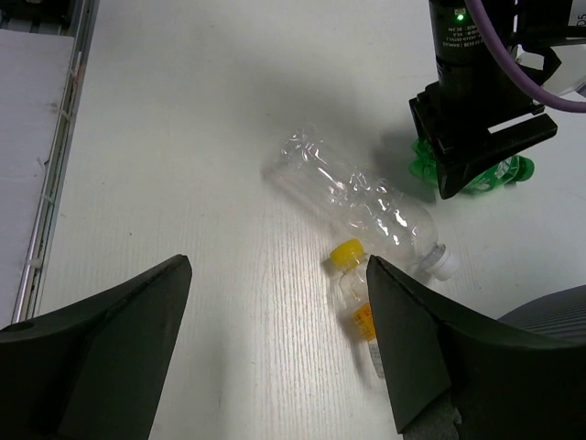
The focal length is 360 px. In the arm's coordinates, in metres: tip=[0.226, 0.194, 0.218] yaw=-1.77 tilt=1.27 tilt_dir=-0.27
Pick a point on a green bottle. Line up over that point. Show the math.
Green bottle: at (517, 169)
Where the gripper would land: (239, 320)
Error right in the picture ≈ 0.317 m
Error up in the picture ≈ 0.180 m
Picture right, in the arm's axes = (cos(yaw), sin(yaw)) = (cos(-1.77), sin(-1.77)) = (-0.198, -0.980)
Picture up, in the arm's axes = (-sin(yaw), cos(yaw)) = (0.980, -0.198)
Move = error right × picture right + error up × picture up = 0.317 × (-0.198, -0.980) + 0.180 × (0.980, -0.198) = (0.114, -0.346) m
Goal = tip + move = (0.226, 0.194) + (0.114, -0.346) = (0.340, -0.152) m
Distance to move = √(0.114² + (-0.346)²) = 0.364 m
Already lined up (within 0.02 m)? 0.364 ≥ 0.02, so no
